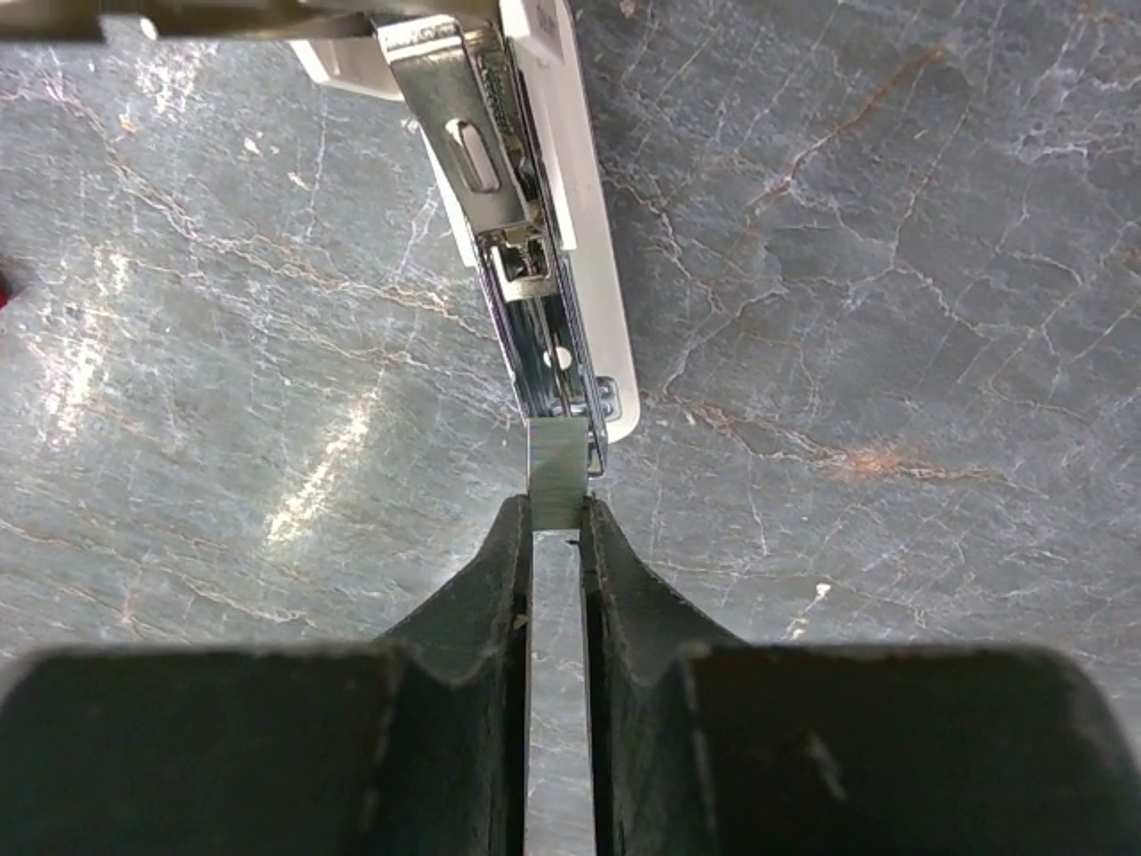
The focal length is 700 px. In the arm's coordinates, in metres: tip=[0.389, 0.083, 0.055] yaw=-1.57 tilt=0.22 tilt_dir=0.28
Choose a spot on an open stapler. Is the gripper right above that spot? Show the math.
Open stapler: pixel (535, 268)
Going straight down, the gripper lands at: (556, 514)
Gap right in the image ≈ -0.004 m
Gap up in the image ≈ 0.053 m
Image right, in the arm's axes = (cos(yaw), sin(yaw)) = (cos(-1.57), sin(-1.57)) = (0.001, -1.000)
Image up, in the arm's axes = (-sin(yaw), cos(yaw)) = (1.000, 0.001)
Move = gap right * image right + gap up * image up = -0.004 * (0.001, -1.000) + 0.053 * (1.000, 0.001) = (0.053, 0.004) m
Goal = tip + move = (0.389, 0.083) + (0.053, 0.004) = (0.442, 0.087) m
Distance to move = sqrt(0.053^2 + 0.004^2) = 0.053 m
Lined up (within 0.02 m)? 0.053 >= 0.02, so no
